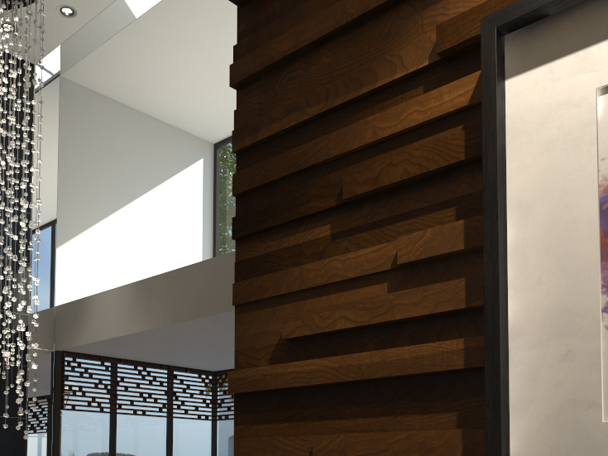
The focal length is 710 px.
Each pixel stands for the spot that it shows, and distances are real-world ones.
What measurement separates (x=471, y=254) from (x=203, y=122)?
351 inches

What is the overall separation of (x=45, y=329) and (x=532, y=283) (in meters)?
7.48

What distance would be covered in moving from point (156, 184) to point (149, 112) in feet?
2.87

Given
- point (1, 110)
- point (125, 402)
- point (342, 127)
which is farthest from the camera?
point (125, 402)

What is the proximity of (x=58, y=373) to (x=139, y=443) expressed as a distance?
1343 mm

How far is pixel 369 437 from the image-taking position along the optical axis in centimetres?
119

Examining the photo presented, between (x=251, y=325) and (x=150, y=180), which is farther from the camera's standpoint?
(x=150, y=180)

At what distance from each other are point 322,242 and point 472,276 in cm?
33

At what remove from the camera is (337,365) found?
1.27 meters

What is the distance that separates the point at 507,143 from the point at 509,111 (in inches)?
1.9

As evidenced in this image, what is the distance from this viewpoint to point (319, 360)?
130 centimetres

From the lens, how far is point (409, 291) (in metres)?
1.20

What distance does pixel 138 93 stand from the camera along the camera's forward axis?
9168mm

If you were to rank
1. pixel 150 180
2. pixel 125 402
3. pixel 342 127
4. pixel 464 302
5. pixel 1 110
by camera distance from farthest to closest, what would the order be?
pixel 150 180 → pixel 125 402 → pixel 1 110 → pixel 342 127 → pixel 464 302

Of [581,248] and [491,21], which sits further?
[491,21]

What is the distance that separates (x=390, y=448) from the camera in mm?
1152

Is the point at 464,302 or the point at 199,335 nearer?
the point at 464,302

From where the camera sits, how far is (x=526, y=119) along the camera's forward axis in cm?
113

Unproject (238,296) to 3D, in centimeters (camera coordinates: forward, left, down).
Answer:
(150, 14, 14)

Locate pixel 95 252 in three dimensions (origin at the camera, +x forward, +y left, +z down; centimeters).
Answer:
(852, 243, 27)

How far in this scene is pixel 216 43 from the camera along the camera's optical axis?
826cm

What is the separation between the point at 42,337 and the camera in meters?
7.71

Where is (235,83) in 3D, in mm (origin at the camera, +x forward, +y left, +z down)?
(1641, 146, -291)
